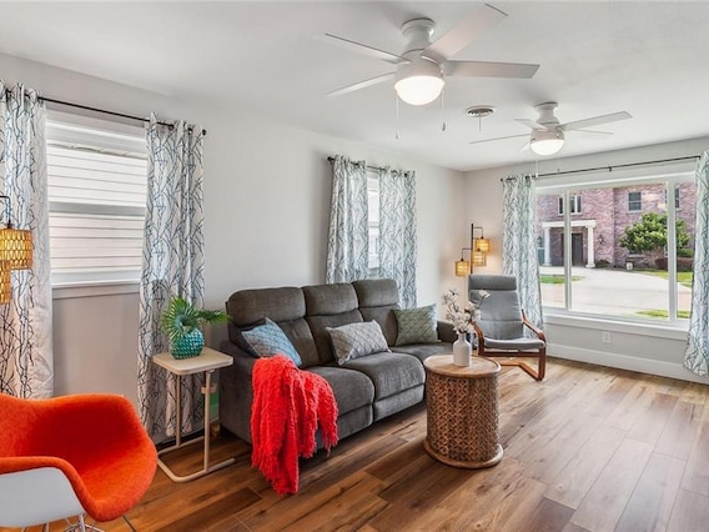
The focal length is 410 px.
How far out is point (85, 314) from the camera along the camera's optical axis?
267cm

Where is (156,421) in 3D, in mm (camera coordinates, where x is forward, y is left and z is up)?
(2901, 1383, -1090)

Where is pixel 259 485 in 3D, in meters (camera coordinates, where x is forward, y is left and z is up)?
(2.39, 0.55, -1.27)

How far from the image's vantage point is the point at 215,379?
10.4 ft

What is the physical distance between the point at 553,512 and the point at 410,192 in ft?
11.4

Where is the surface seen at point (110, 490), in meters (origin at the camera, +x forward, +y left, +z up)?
(1.59, 0.93, -0.86)

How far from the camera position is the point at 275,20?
6.53ft

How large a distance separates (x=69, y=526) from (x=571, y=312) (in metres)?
5.10

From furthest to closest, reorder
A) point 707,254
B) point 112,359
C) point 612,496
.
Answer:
point 707,254, point 112,359, point 612,496

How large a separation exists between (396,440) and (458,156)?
133 inches

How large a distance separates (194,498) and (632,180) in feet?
16.7

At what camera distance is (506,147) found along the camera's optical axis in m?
4.42

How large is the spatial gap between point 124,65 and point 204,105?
0.70m

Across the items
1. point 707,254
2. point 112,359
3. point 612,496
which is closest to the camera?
point 612,496

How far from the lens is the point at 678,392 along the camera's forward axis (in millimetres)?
3771

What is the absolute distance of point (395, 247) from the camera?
4673mm

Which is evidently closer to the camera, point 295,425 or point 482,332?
point 295,425

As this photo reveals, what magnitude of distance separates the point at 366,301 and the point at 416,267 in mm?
1345

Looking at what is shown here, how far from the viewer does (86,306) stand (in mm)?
2672

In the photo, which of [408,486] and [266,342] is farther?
[266,342]

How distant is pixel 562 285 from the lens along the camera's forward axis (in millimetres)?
5129

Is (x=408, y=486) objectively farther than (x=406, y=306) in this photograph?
No

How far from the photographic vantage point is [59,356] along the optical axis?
2.56 meters
